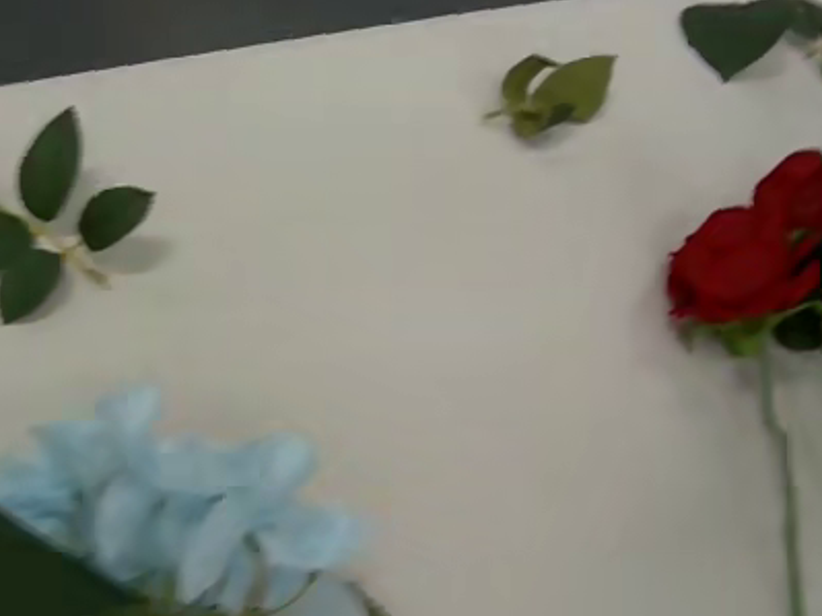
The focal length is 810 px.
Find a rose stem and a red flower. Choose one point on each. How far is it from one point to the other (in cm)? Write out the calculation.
Rose stem: pixel (796, 596), depth: about 43.4 cm
Red flower: pixel (738, 262), depth: about 46.6 cm
Difference in the image plane: about 18.8 cm
Depth difference = 46.6 - 43.4 = 3.2 cm
Straight-line distance = sqrt(difference in the image plane^2 + depth difference^2) = sqrt(18.8^2 + 3.2^2) = 19.1 cm
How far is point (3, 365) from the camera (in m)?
0.386
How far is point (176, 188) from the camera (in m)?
0.461
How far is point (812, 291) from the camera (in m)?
0.479
